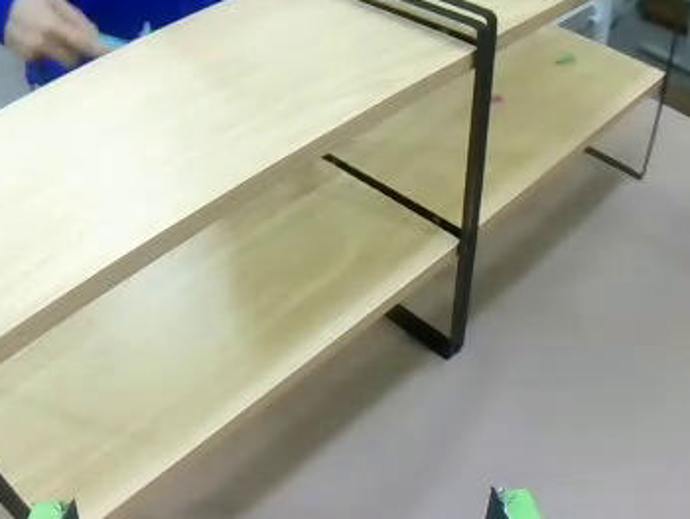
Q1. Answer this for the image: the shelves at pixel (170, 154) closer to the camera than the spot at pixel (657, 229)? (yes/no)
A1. yes

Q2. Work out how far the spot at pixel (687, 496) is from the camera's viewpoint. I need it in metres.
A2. 0.588 metres

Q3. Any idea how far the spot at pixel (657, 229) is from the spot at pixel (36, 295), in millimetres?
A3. 747 millimetres

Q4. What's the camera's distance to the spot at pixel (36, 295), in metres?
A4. 0.327 metres

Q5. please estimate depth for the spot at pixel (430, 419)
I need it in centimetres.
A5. 66.2 centimetres

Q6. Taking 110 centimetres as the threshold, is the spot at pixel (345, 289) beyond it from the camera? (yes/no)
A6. no

